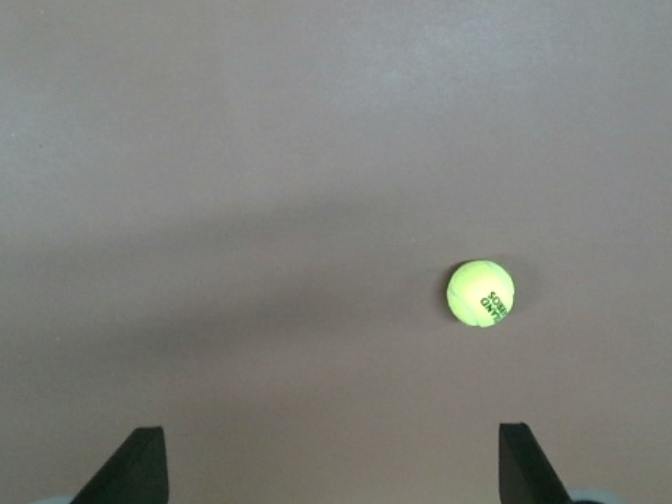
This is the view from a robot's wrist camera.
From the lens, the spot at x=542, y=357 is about 63 centimetres away.
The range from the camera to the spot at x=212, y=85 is 58 centimetres.
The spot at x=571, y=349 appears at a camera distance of 63 centimetres.
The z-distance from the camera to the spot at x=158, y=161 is 60 centimetres.
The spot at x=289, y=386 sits 65 centimetres from the camera.
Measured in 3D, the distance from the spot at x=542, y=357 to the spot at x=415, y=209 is 22 centimetres.
